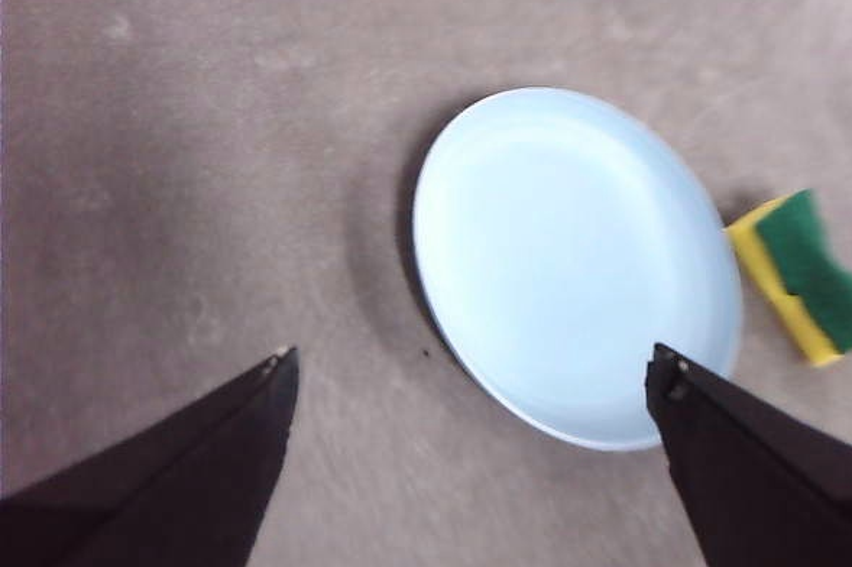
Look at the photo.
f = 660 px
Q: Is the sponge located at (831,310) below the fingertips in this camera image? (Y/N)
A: N.
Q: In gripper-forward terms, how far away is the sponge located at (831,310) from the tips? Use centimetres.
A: In the pointing direction, the distance still to close between the jaws and the sponge located at (831,310) is 26.6 centimetres.
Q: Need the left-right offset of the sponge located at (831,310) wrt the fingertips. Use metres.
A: Measured left/right from the fingertips, the sponge located at (831,310) sits 0.222 metres right.
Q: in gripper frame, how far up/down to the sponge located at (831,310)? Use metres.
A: In the tool frame, the vertical correction needed to align with the sponge located at (831,310) is 0.118 metres down.
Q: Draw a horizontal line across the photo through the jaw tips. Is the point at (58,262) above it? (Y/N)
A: Y.
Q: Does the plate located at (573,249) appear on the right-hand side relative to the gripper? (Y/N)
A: Y
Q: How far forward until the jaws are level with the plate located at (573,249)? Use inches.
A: In the gripper's forward direction, the gap from the tips to the plate located at (573,249) measures 9.9 inches.
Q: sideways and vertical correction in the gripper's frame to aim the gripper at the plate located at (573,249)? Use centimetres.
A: To line the gripper up with the plate located at (573,249) in its own frame, it should move 5.7 centimetres right and 7.1 centimetres down.
